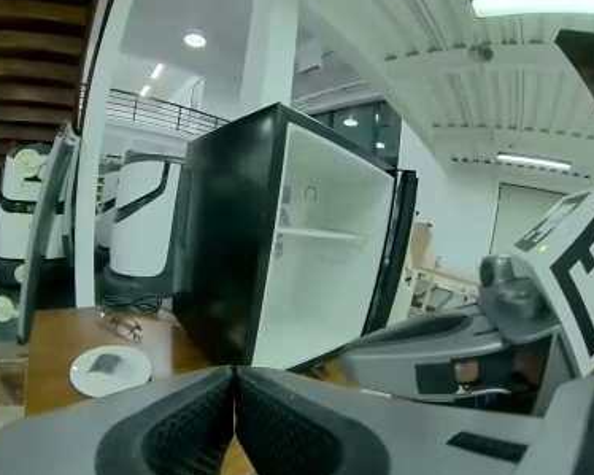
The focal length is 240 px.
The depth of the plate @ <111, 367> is 403 mm.
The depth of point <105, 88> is 1066 mm.
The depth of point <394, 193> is 781 mm.
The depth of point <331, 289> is 861 mm.
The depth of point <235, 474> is 289 mm.
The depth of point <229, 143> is 504 mm.
